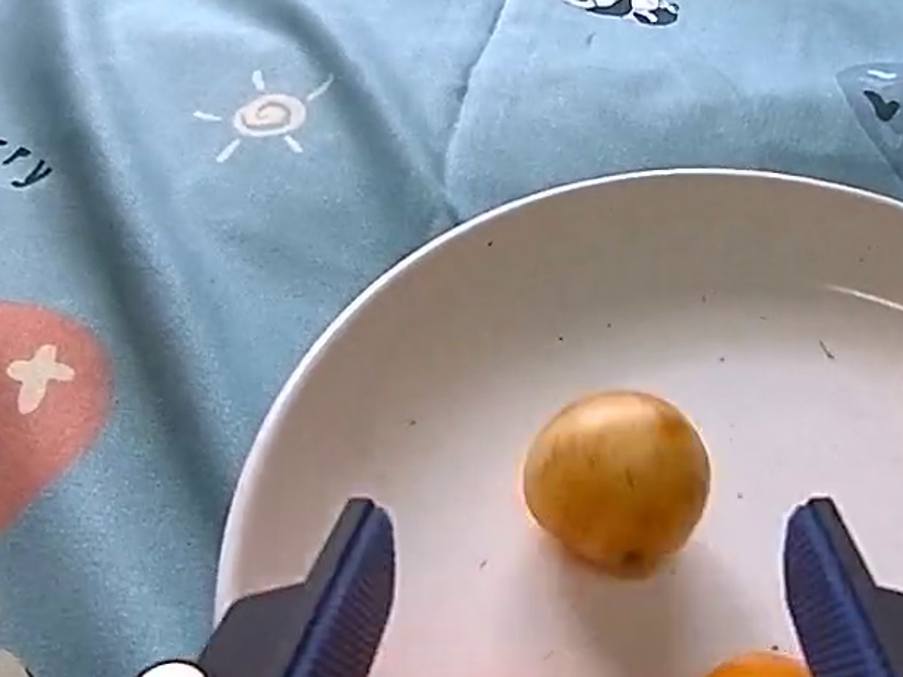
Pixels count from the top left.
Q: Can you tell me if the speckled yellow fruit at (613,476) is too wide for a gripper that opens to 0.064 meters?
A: No
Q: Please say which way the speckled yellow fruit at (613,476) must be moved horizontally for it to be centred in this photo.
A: left
